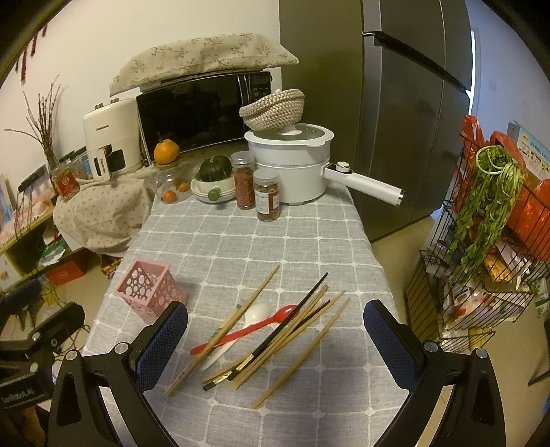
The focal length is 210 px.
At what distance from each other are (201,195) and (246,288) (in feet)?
1.03

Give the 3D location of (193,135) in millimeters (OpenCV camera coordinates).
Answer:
(-273, -346, 590)

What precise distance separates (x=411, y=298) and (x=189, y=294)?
0.66m

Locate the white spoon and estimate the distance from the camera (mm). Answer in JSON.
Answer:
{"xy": [248, 319], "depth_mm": 321}

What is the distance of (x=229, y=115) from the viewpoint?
1.952 ft

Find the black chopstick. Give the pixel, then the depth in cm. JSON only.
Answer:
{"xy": [287, 319], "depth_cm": 31.8}

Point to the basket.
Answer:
[148,289]

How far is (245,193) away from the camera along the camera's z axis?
20.58 inches

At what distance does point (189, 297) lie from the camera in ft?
1.18

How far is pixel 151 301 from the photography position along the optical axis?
0.24m

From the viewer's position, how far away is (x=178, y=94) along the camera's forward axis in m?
0.48

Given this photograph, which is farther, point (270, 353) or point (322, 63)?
point (322, 63)

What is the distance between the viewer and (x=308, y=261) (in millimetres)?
416

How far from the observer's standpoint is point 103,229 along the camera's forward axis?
603 mm

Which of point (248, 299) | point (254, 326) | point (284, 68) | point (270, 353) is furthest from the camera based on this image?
point (284, 68)

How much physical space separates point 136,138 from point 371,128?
2.596 ft

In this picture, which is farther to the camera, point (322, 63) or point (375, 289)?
point (322, 63)

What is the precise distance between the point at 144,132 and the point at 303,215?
55.7 cm

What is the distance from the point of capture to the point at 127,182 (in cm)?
59.0

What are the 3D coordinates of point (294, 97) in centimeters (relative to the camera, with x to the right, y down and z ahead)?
(4.4, -35.3, 43.0)
